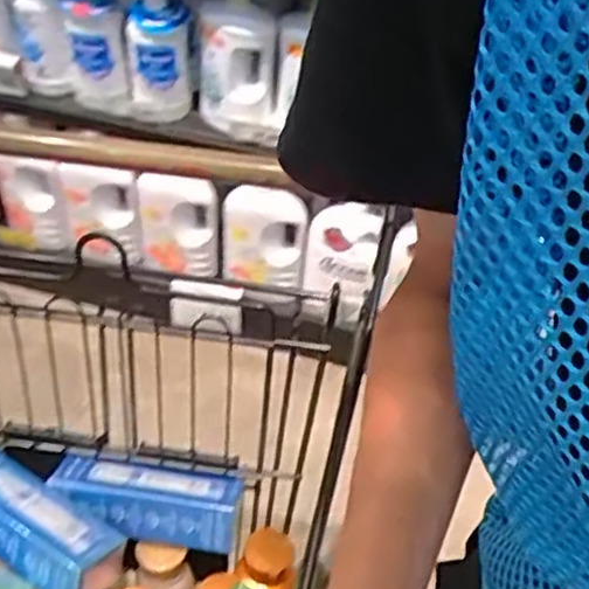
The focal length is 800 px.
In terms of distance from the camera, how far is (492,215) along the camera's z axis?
0.850 feet

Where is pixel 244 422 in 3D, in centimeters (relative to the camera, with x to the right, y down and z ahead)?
(-4.4, 11.2, 69.9)

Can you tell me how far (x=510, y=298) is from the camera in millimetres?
265

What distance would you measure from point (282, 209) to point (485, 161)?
1.179m

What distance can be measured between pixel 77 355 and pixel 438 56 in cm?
48.1

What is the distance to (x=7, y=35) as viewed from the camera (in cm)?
138.6

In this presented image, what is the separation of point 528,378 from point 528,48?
0.349ft

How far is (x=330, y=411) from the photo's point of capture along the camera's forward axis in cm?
70.1

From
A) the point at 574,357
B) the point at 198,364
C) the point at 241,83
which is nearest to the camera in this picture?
the point at 574,357

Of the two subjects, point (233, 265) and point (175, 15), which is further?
point (233, 265)

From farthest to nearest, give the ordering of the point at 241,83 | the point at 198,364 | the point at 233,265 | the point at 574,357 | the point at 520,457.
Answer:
1. the point at 233,265
2. the point at 241,83
3. the point at 198,364
4. the point at 520,457
5. the point at 574,357

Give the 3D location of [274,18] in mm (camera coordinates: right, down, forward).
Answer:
(-33, -438, 1289)

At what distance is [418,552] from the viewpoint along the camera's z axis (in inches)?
13.99

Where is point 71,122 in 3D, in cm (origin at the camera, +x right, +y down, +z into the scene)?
(-39.8, -30.8, 143.6)

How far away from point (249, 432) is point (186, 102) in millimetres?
864

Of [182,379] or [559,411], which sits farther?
[182,379]

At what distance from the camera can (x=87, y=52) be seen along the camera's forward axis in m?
1.363

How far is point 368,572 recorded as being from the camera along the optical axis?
0.337 m

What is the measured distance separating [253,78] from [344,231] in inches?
11.92

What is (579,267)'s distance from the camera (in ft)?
0.798

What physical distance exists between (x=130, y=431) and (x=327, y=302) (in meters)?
0.229

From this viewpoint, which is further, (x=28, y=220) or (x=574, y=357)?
(x=28, y=220)

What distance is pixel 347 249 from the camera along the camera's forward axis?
4.681 feet
